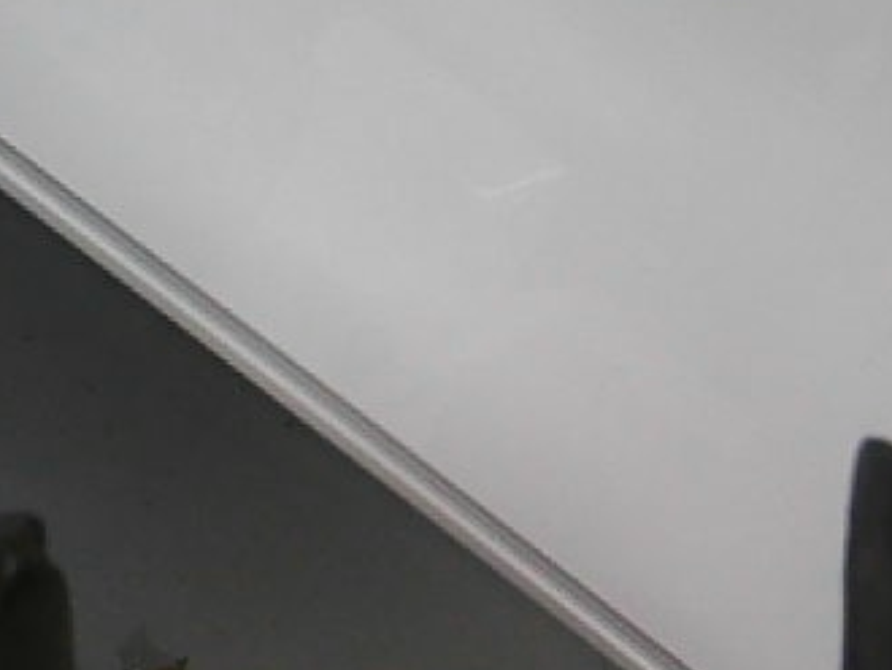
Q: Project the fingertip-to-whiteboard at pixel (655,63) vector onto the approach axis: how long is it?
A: ~0.241 m
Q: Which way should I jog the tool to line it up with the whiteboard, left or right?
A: right
